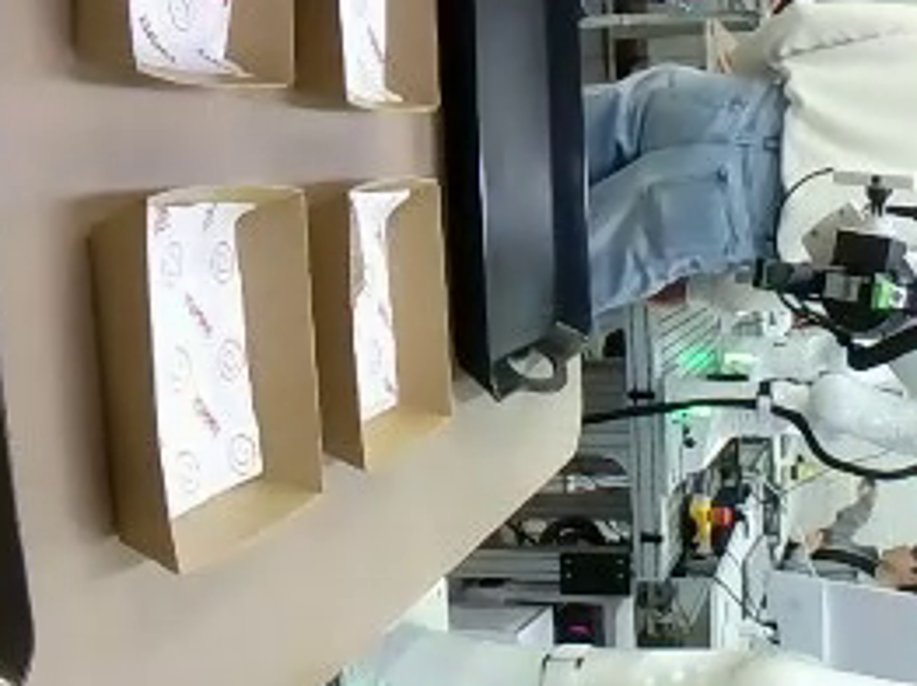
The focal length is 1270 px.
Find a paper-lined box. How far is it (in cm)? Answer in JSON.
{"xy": [197, 267], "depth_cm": 52.1}
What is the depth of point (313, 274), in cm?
61.5
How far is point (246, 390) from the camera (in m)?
0.563
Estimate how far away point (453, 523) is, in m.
0.834
